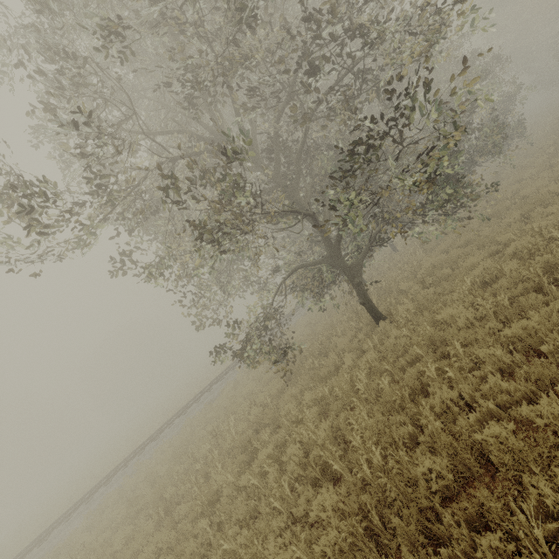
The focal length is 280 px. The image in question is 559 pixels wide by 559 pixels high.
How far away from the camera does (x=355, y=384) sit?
7.85 m

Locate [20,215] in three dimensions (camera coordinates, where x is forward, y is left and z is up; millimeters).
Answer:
(6559, 6077, 1506)

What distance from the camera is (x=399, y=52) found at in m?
6.39

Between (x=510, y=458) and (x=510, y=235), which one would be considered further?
(x=510, y=235)

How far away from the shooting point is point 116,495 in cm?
1359

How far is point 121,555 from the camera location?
327 inches

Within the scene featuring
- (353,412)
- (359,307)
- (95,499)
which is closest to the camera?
(353,412)

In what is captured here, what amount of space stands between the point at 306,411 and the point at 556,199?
10977 mm

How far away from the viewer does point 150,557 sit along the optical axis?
7.06 metres

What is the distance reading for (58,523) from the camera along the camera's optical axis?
50.7 feet

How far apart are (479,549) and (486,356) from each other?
10.7ft

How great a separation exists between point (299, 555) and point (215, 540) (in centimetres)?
300

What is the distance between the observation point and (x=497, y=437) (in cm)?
387

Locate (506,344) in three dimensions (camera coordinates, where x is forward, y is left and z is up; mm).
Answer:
(5266, -4270, -1226)

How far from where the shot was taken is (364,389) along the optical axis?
7.12 meters

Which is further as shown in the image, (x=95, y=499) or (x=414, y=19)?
(x=95, y=499)

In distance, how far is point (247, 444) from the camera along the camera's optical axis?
9.08 meters

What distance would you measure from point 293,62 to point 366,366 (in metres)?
13.7

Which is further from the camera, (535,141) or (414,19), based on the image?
(535,141)

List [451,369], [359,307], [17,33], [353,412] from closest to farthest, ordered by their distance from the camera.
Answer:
[451,369], [353,412], [17,33], [359,307]
